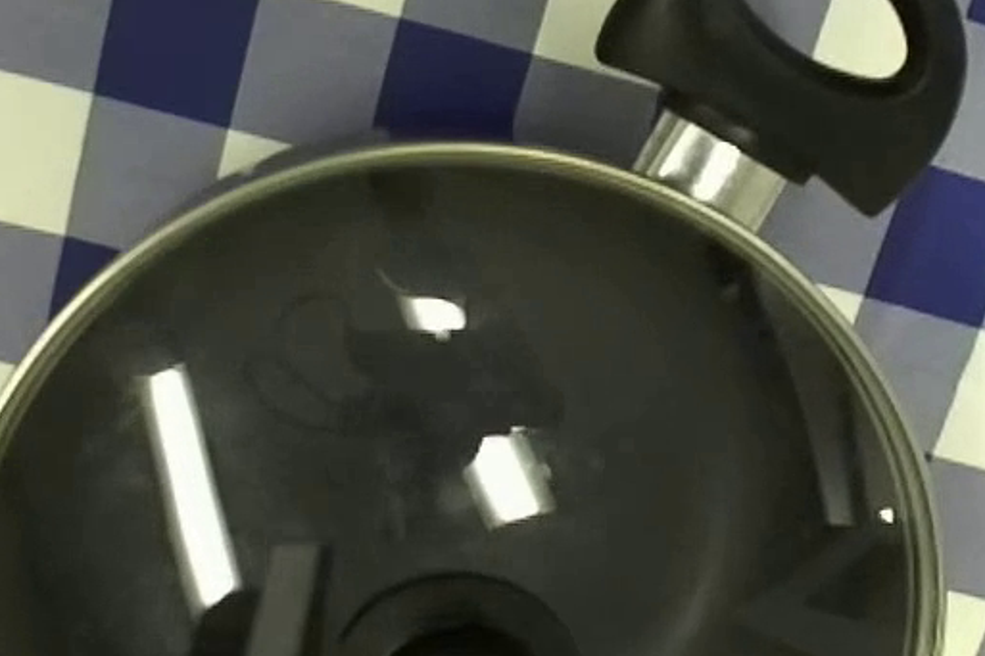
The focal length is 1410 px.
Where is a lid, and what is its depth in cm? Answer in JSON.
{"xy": [456, 363], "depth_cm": 40.2}
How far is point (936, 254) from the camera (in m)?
0.439
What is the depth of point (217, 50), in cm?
40.9
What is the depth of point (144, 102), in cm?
41.2
